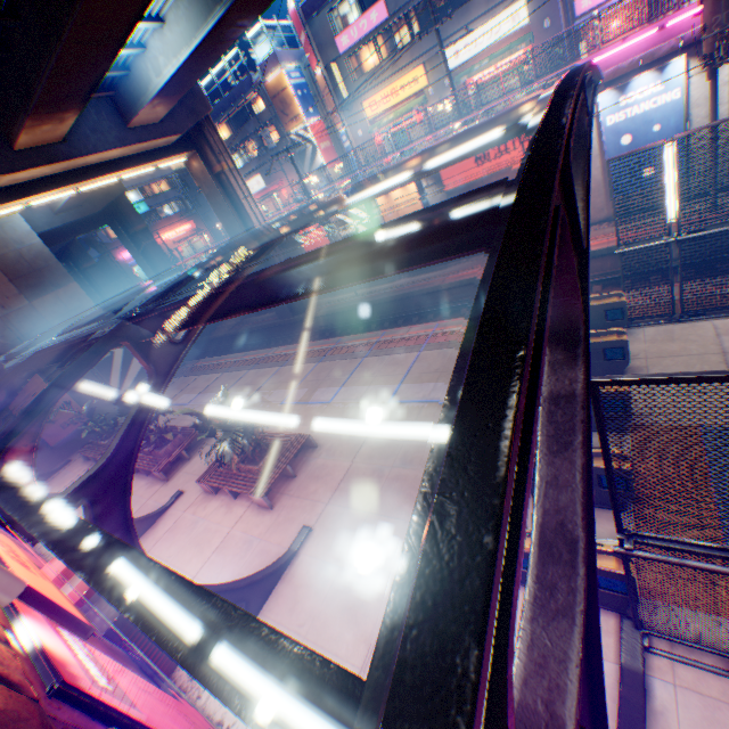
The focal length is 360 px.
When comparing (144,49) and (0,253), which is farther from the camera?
(0,253)

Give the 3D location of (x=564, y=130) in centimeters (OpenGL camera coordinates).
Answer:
(145, 169, -264)

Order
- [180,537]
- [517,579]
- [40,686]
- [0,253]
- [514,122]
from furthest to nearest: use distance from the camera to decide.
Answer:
[0,253] → [180,537] → [514,122] → [40,686] → [517,579]

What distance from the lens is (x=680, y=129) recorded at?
14383 mm

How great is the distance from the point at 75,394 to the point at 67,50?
20563 mm

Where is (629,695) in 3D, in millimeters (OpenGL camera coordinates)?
(3505, -4379, -4824)

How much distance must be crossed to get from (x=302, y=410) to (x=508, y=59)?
2684 cm

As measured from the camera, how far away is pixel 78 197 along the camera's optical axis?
26.1 metres

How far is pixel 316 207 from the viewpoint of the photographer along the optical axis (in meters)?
6.87

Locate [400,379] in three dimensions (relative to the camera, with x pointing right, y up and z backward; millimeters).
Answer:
(1404, -602, -14266)

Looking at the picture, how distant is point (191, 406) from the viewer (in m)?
21.9

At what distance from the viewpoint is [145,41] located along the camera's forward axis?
612 inches

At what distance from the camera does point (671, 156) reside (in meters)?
8.62

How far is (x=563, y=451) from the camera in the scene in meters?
2.33

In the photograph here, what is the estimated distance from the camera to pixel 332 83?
2986 centimetres

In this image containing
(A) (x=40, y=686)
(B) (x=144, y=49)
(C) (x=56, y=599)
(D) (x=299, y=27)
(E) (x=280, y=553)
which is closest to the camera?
(A) (x=40, y=686)

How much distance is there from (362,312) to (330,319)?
2.99 m

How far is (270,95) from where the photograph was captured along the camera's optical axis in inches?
1388

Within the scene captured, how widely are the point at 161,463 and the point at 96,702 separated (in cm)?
1370

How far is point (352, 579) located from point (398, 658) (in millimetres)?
8334

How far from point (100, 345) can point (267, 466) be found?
695cm

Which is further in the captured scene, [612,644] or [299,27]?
[299,27]

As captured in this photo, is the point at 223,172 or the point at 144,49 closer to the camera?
the point at 144,49
